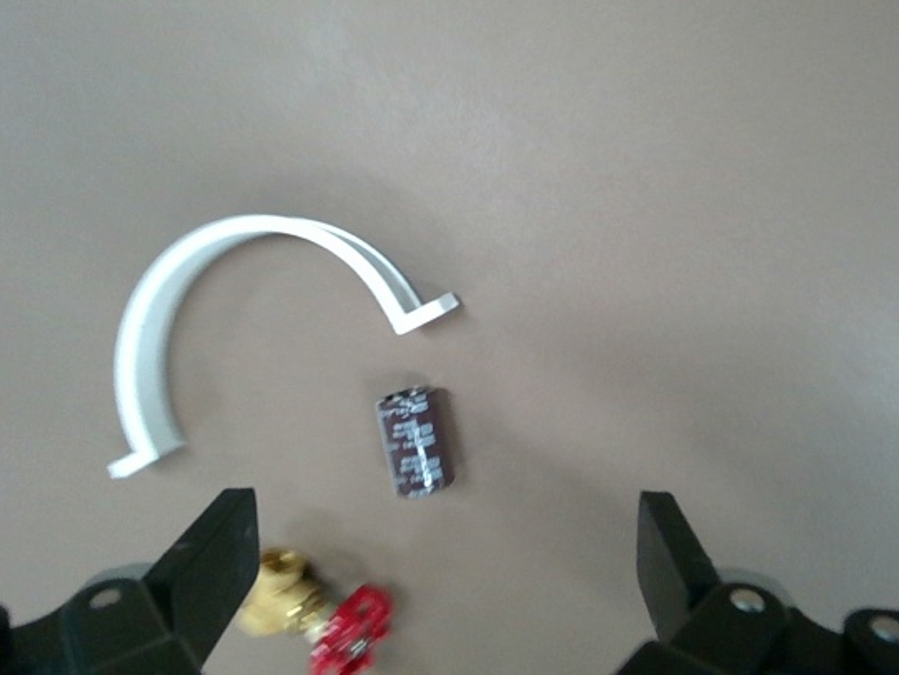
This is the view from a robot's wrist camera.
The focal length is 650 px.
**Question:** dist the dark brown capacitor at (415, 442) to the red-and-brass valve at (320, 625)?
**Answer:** 111 mm

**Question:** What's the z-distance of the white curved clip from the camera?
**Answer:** 333 mm

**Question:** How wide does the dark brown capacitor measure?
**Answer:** 27 mm

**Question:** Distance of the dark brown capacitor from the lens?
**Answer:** 301 mm

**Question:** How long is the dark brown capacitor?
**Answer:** 49 mm

